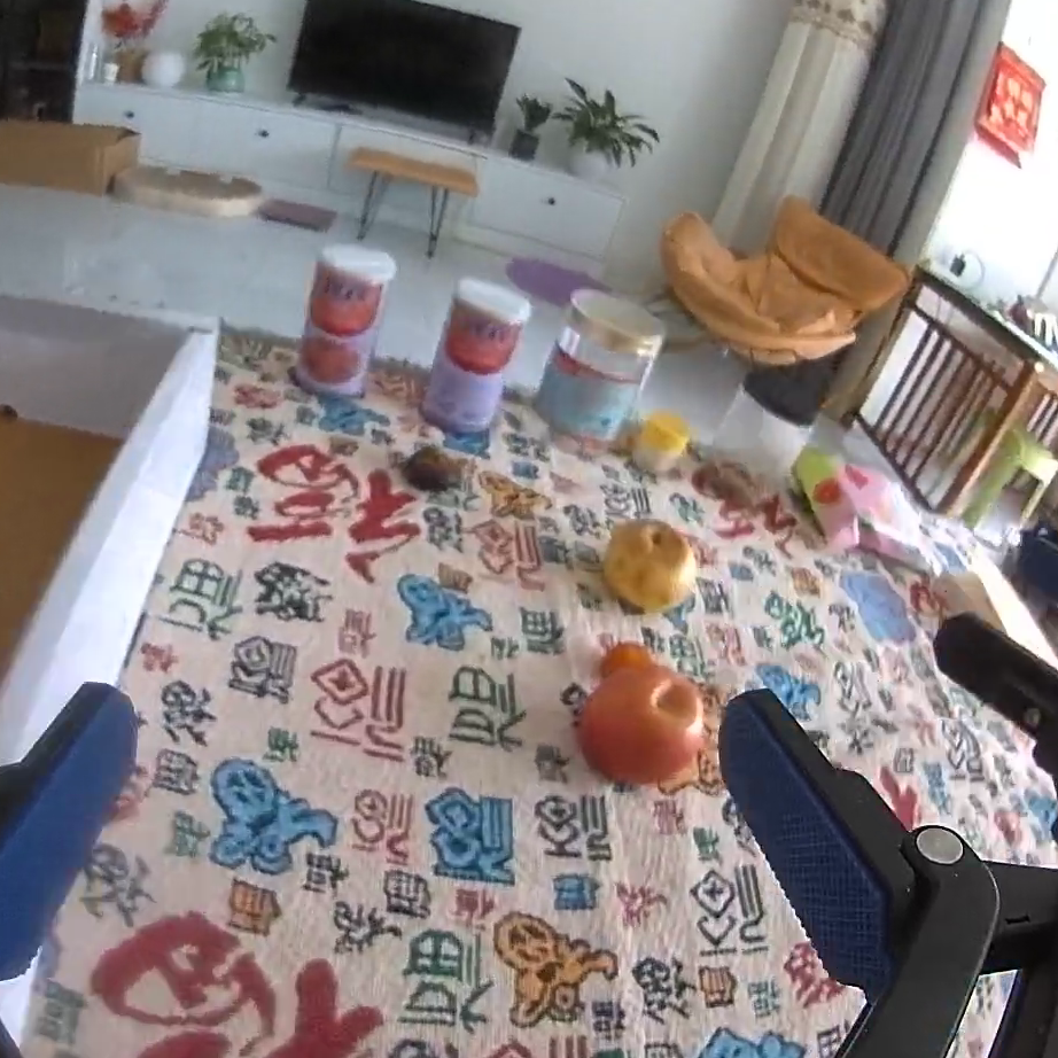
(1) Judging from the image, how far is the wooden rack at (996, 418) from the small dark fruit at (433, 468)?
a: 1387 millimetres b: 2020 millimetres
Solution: b
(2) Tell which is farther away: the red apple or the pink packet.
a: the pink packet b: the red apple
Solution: a
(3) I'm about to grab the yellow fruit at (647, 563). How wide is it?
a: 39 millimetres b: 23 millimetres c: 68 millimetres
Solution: c
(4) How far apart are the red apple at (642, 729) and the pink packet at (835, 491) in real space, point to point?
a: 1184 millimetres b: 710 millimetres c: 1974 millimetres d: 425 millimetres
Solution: d
